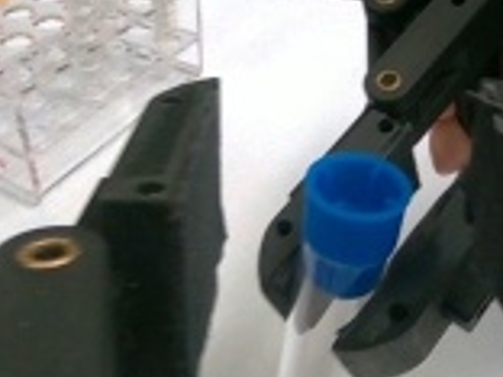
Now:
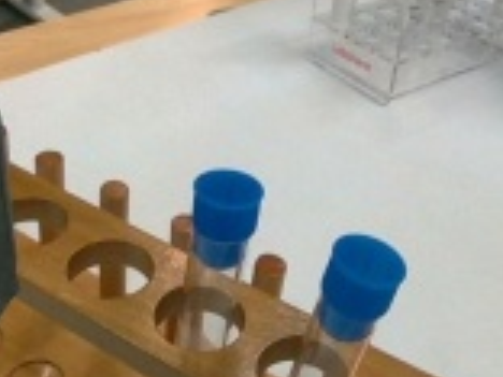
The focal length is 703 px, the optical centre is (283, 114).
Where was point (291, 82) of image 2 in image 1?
out of view
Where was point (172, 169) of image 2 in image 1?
out of view
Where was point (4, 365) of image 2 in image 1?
out of view
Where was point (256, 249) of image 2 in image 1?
out of view
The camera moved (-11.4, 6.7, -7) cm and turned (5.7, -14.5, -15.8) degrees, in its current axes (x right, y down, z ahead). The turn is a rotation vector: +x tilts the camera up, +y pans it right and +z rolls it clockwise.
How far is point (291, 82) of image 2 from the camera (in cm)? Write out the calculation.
Match in image 1: out of view, so can't triangulate
Depth ≈ 47.4 cm
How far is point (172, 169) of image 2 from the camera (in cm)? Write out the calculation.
Match in image 1: out of view, so can't triangulate
Depth ≈ 37.4 cm
